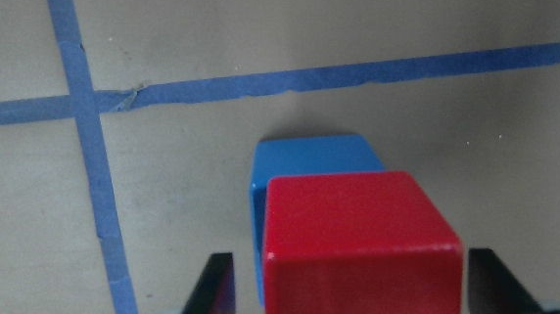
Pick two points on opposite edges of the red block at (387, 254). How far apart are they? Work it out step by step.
Actual size ≈ 4.7 cm
Endpoints: (263, 254), (461, 254)
Size in the image = 461 − 263 = 198 px
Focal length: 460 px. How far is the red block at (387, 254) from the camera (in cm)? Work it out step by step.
Depth = focal length × actual size ÷ size in the image = 460 × 4.7 ÷ 198 = 10.9 cm
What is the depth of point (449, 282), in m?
0.11
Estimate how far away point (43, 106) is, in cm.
18.9
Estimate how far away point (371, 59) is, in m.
0.20
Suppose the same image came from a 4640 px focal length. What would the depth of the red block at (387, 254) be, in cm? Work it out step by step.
Depth = focal length × actual size ÷ size in the image = 4640 × 4.7 ÷ 198 = 110.1 cm
